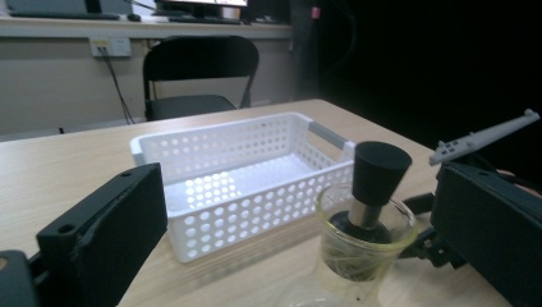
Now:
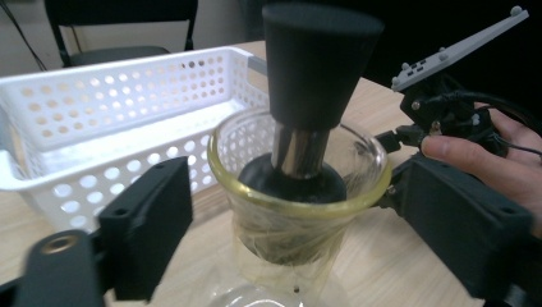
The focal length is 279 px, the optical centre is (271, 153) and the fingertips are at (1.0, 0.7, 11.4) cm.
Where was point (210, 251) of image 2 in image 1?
[278, 278]
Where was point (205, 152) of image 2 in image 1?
[278, 200]
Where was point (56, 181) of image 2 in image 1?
[189, 213]
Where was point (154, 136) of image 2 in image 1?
[231, 181]
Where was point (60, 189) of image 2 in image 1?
[188, 219]
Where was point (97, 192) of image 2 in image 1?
[207, 224]
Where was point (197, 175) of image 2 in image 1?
[270, 217]
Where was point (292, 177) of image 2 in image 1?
[360, 228]
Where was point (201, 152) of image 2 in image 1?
[276, 200]
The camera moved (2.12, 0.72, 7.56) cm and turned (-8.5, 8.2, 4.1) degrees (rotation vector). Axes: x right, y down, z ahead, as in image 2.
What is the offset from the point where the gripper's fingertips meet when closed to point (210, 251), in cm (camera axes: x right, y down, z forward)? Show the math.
In image 1: (278, 278)
Lens distortion: small
Without the rotation = (278, 278) rotated by (8.5, -8.2, -4.1) degrees = (246, 232)
Shift in x = 246 - 210 = 36 px
Pixels from centre = 246 - 271 = -25 px
Depth = (focal length × move right - pixels from centre × move ahead) / shift = (279 × 2.12 - (-25) × 7.56) / 36 = (591.48 - (-189)) / 36 = 780.48 / 36 = 21.7 cm
Right of the camera = (x - centre x) × depth / focal length = (210 - 271) × 21.7 / 279 = -4.7 cm
Down from the camera = (y - centre y) × depth / focal length = (251 - 153) × 21.7 / 279 = 7.6 cm
Offset = (right, down, depth) - fingertips = (-4.7, 7.6, 21.7) - (1.0, 0.7, 11.4) = (-5.7, 6.9, 10.3) cm
Between the fingers? no
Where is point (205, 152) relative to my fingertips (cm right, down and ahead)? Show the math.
In image 1: (278, 200)
Lens distortion: small
Without the rotation = (278, 200) rotated by (8.5, -8.2, -4.1) degrees = (240, 159)
Shift in x = 240 - 205 = 35 px
Pixels from centre = 240 - 271 = -31 px
Depth = (focal length × move right - pixels from centre × move ahead) / shift = (279 × 2.12 - (-31) × 7.56) / 35 = (591.48 - (-234.36)) / 35 = 825.84 / 35 = 23.6 cm
Right of the camera = (x - centre x) × depth / focal length = (205 - 271) × 23.6 / 279 = -5.6 cm
Down from the camera = (y - centre y) × depth / focal length = (152 - 153) × 23.6 / 279 = -0.1 cm
Offset = (right, down, depth) - fingertips = (-5.6, -0.1, 23.6) - (1.0, 0.7, 11.4) = (-6.6, -0.8, 12.2) cm
Between the fingers? no
